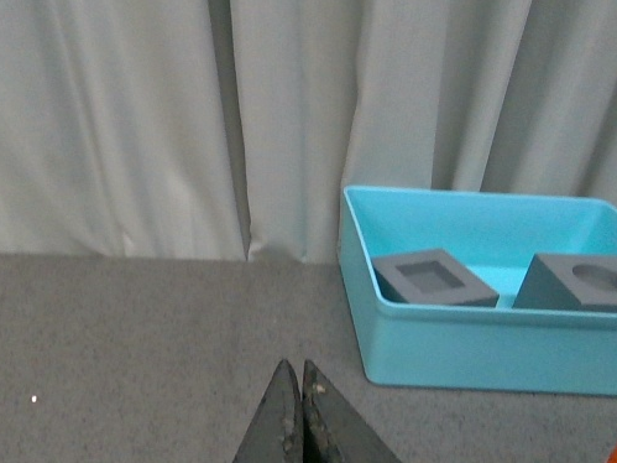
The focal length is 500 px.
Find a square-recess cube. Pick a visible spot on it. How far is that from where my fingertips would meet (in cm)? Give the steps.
Where the fingertips would meet: at (291, 372), depth ≈ 10.2 cm
Square-recess cube: at (428, 275), depth ≈ 49.0 cm
Ahead = object depth - fingertip depth = 49.0 - 10.2 = 38.8 cm
Right of the fingertips ≈ 17.5 cm
Down from the fingertips ≈ -2.5 cm
Distance = sqrt(ahead^2 + right^2 + down^2) = sqrt(38.8^2 + 17.5^2 + (-2.5)^2) = 42.6 cm
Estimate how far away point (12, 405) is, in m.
0.435
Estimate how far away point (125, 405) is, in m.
0.438
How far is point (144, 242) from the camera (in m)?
0.645
